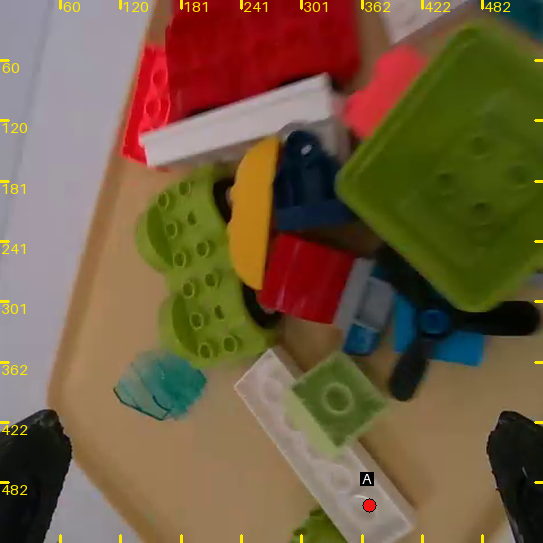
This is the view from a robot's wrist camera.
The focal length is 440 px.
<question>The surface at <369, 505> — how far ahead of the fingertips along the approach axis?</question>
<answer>about 0.057 meters</answer>
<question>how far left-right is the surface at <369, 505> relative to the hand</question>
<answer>right: 0.041 meters</answer>
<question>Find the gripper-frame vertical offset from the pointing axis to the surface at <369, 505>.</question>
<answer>down: 0.100 meters</answer>
